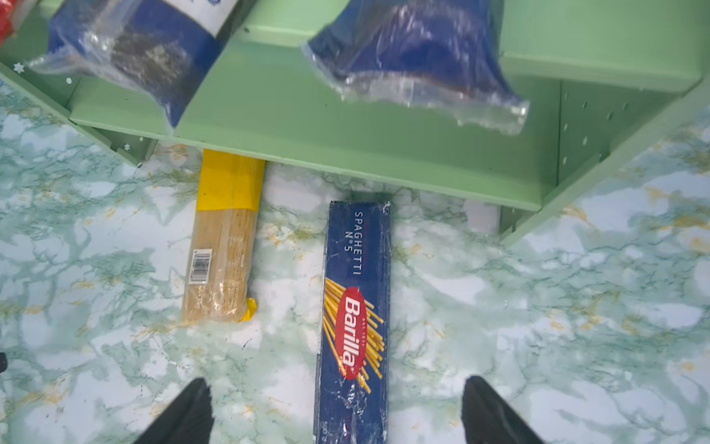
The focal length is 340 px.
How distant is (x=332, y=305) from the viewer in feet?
1.18

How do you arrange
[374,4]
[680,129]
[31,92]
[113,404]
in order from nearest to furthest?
[374,4] < [31,92] < [113,404] < [680,129]

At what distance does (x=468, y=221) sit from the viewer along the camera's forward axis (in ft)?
1.36

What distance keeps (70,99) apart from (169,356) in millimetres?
295

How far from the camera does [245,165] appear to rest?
41.9 centimetres

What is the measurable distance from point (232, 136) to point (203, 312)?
186mm

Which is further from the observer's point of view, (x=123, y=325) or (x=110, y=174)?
(x=110, y=174)

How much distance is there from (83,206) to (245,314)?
0.970 ft

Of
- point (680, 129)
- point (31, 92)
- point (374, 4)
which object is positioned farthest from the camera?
point (680, 129)

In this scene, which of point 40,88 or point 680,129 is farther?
point 680,129

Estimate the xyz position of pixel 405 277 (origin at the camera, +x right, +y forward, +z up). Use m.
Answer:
(0.058, 0.401, -0.059)

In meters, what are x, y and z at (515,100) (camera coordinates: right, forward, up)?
(0.053, 0.114, 0.038)

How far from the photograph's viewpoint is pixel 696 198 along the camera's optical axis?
1.335ft

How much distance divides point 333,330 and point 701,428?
14.02 inches

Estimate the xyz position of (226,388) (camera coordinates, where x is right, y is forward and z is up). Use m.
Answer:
(-0.144, 0.379, -0.174)

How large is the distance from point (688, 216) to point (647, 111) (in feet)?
1.06

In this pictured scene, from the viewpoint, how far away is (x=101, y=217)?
44.7 centimetres

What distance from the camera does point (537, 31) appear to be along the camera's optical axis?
155mm

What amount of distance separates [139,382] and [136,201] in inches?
8.63

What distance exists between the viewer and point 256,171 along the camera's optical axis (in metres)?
0.42

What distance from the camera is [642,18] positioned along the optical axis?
0.15 meters

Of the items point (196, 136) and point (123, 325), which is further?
point (123, 325)

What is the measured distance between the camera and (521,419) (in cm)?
7.1
